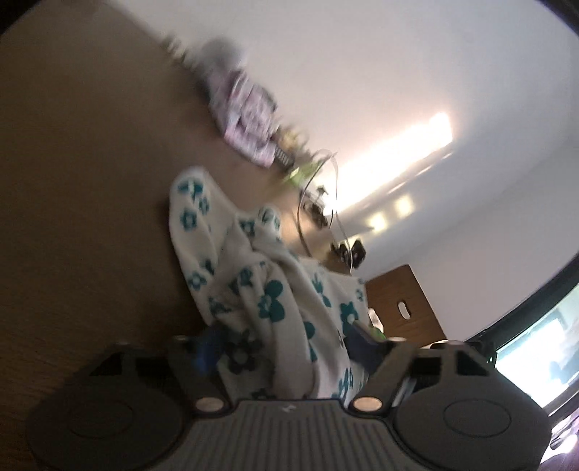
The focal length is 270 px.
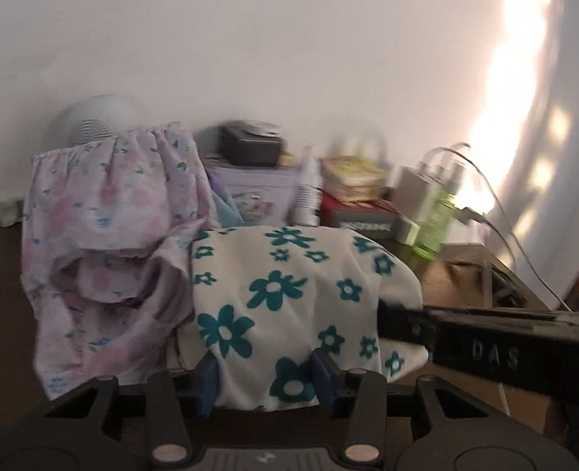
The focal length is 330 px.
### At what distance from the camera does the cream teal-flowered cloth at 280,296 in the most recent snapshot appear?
15.6 cm

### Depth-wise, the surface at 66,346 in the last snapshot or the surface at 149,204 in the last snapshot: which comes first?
The surface at 66,346 in the last snapshot

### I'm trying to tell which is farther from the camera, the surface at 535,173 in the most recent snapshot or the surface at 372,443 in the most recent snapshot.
The surface at 535,173 in the most recent snapshot

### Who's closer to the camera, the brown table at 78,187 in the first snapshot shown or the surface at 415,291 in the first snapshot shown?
The brown table at 78,187 in the first snapshot shown

